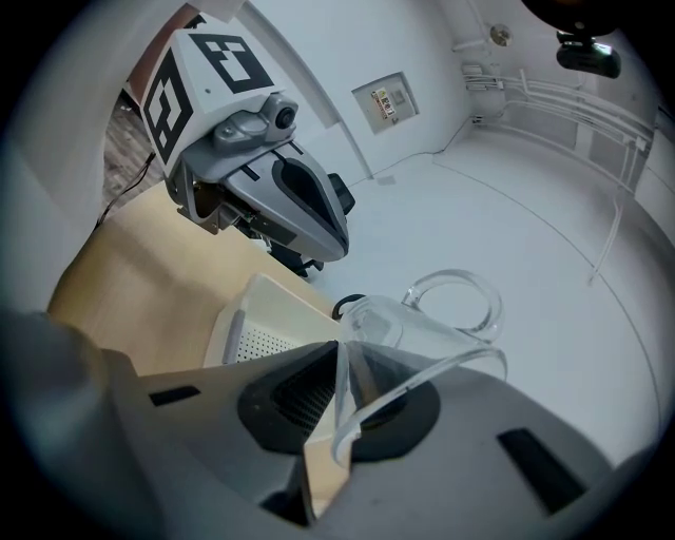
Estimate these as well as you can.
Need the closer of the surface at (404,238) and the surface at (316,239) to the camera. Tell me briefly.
It's the surface at (316,239).

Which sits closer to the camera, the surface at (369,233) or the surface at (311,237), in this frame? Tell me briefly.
The surface at (311,237) sits closer.

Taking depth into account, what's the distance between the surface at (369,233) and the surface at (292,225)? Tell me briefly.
approx 118.5 cm

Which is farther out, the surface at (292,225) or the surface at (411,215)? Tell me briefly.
The surface at (411,215) is farther.

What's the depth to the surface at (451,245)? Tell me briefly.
It's roughly 85.5 cm from the lens.

